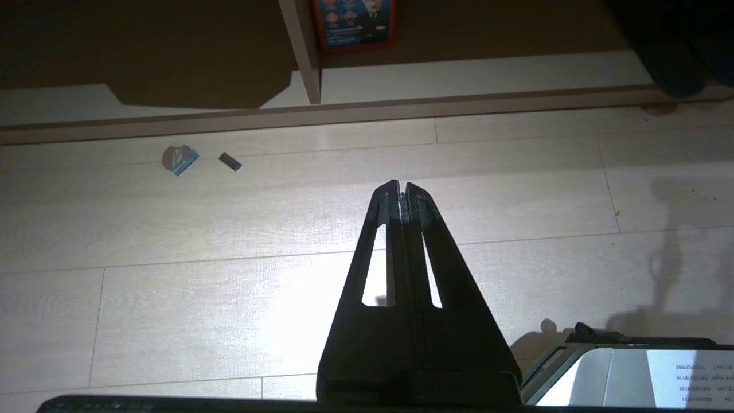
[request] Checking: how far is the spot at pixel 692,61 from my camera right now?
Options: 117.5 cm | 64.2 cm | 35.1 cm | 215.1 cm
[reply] 64.2 cm
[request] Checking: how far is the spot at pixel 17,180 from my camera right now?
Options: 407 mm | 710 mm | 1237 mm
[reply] 710 mm
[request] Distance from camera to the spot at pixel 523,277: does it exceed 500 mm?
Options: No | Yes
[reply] Yes
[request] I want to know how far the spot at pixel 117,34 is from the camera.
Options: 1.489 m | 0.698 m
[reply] 0.698 m
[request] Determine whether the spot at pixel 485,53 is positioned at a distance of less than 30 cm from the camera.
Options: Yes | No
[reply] No
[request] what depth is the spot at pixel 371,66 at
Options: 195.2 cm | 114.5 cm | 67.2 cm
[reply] 67.2 cm
